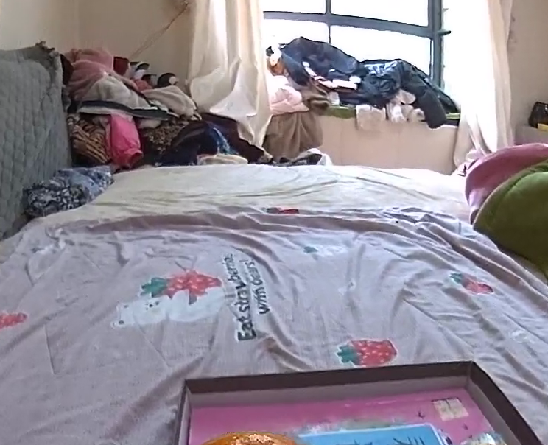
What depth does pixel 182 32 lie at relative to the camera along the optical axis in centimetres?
251.2

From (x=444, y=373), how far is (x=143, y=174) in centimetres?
140.3

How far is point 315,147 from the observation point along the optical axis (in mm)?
2838

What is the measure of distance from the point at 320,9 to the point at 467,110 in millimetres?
1311

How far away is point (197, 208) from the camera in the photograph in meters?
1.125

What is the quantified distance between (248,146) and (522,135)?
74.81 inches

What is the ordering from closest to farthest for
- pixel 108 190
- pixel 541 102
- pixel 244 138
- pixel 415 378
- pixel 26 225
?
pixel 415 378 → pixel 26 225 → pixel 108 190 → pixel 244 138 → pixel 541 102

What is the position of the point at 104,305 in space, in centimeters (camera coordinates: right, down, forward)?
(-23.2, 10.6, 58.8)

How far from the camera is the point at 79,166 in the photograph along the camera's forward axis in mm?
1691

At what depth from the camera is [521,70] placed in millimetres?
2742

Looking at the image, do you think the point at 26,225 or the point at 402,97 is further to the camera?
the point at 402,97

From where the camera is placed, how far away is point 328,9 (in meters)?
3.253

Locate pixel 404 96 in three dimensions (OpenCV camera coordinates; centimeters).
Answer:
(83.8, -86.7, 285.2)

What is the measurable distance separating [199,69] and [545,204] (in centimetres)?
210.3

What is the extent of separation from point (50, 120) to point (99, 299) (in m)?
1.125

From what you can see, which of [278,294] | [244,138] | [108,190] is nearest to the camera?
[278,294]

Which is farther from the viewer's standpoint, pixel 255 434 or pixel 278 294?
pixel 278 294

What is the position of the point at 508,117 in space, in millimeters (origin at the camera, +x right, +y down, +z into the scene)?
(1481, -764, 2624)

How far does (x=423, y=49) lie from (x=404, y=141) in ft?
3.422

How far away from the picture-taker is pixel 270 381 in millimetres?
407

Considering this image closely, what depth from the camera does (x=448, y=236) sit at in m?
0.847

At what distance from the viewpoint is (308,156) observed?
99.23 inches

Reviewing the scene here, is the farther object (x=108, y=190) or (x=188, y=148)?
(x=188, y=148)
